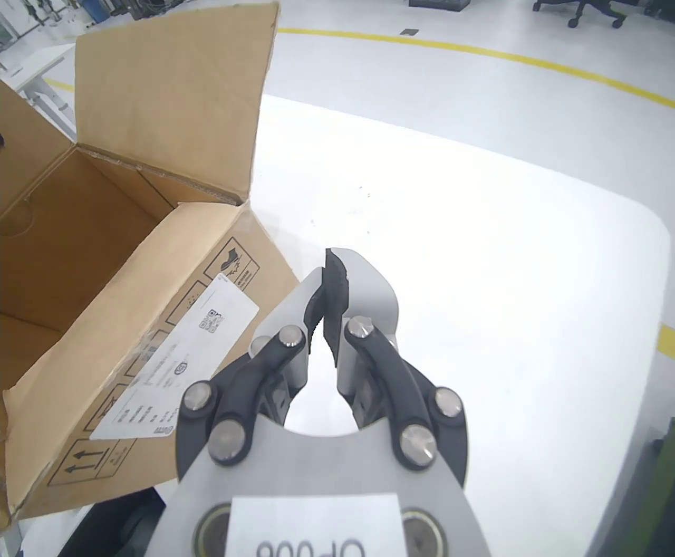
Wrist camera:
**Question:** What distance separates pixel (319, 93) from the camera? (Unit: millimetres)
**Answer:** ~1614 mm.

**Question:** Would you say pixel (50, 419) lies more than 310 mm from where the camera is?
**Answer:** No.

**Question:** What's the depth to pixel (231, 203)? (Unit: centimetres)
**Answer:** ~18.7 cm.

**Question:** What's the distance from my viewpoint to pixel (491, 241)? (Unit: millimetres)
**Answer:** ~299 mm.

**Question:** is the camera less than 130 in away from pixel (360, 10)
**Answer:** Yes.

